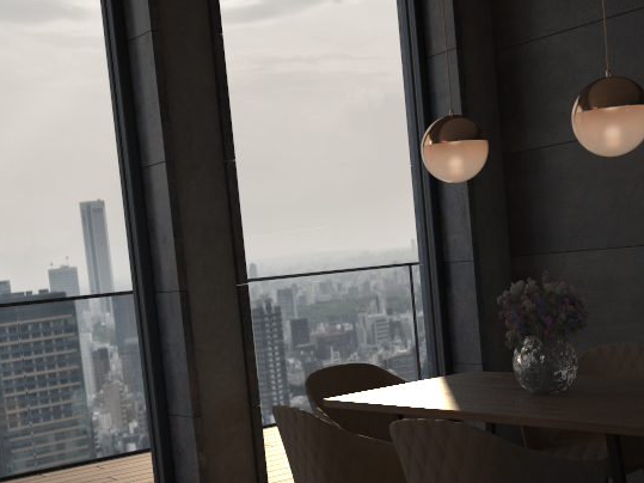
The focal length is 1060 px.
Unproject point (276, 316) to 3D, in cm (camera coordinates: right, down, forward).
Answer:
(-24, 40, 563)

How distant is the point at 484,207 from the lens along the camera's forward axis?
620 centimetres

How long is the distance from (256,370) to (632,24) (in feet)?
8.56

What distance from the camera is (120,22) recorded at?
17.0 feet

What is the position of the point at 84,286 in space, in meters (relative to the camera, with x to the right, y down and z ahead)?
(-1.12, 0.21, 5.00)

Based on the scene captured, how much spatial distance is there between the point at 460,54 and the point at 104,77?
6.83ft

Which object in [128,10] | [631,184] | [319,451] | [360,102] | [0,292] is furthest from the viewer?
[360,102]

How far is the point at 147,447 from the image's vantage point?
512 centimetres

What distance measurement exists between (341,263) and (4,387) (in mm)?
2001

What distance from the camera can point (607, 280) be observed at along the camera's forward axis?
5730 millimetres

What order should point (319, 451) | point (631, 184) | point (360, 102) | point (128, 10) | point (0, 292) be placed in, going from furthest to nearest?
1. point (360, 102)
2. point (631, 184)
3. point (128, 10)
4. point (0, 292)
5. point (319, 451)

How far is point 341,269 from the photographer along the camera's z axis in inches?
232

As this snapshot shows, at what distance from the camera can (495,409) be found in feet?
10.7

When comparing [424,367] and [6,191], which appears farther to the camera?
[424,367]

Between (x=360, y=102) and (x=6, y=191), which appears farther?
(x=360, y=102)

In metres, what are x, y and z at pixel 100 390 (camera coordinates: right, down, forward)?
(-1.06, 0.71, 5.01)

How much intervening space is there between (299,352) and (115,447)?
1168 millimetres

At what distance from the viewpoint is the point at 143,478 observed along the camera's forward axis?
16.7 feet

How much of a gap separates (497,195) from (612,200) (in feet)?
2.58

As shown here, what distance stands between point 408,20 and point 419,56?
0.22m

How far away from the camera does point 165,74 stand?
5043 millimetres

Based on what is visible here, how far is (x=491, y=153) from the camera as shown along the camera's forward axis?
6.26 m

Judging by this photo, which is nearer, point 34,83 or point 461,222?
point 34,83
